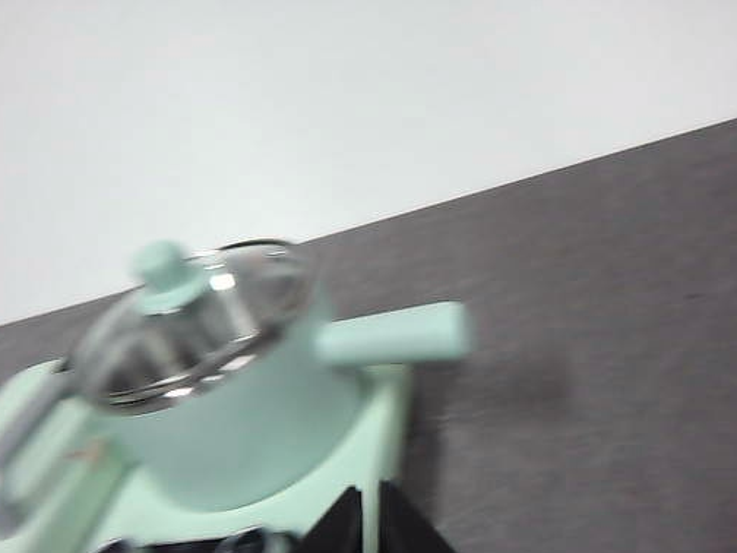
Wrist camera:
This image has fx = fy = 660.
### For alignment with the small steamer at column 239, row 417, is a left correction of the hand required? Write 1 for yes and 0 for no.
1

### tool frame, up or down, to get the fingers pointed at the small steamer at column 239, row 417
Move down.

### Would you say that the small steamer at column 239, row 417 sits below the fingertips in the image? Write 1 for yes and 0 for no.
0.

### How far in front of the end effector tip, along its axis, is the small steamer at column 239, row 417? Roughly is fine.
About 21 centimeters along the axis.

